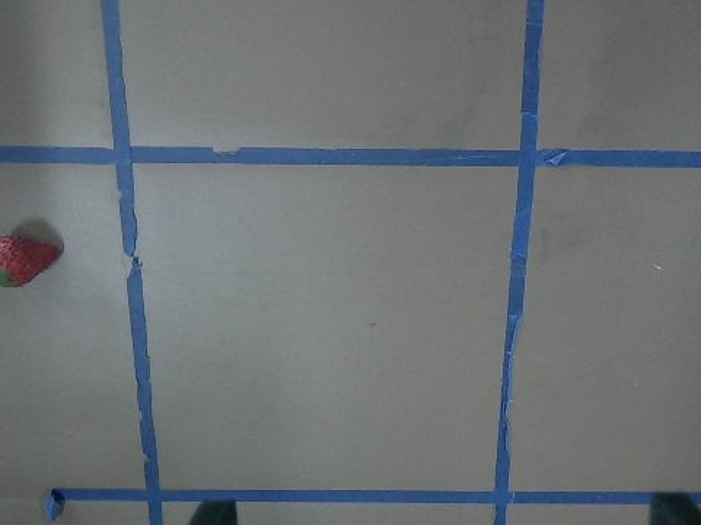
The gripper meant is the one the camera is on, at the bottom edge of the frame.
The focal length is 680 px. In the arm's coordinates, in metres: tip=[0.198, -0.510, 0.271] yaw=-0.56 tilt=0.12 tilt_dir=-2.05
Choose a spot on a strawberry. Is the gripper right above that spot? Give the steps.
Strawberry: at (18, 258)
Where the gripper would land: (406, 266)
Gap right in the picture ≈ -0.228 m
Gap up in the picture ≈ 0.017 m
Picture right, in the arm's axes = (cos(yaw), sin(yaw)) = (cos(-0.56), sin(-0.56)) = (0.847, -0.531)
Picture up, in the arm's axes = (-sin(yaw), cos(yaw)) = (0.531, 0.847)
Move = gap right × picture right + gap up × picture up = -0.228 × (0.847, -0.531) + 0.017 × (0.531, 0.847) = (-0.184, 0.135) m
New position = tip + move = (0.198, -0.510) + (-0.184, 0.135) = (0.014, -0.375) m
Length of the move = √((-0.184)² + 0.135²) = 0.228 m
Lined up (within 0.02 m)? 0.228 ≥ 0.02, so no
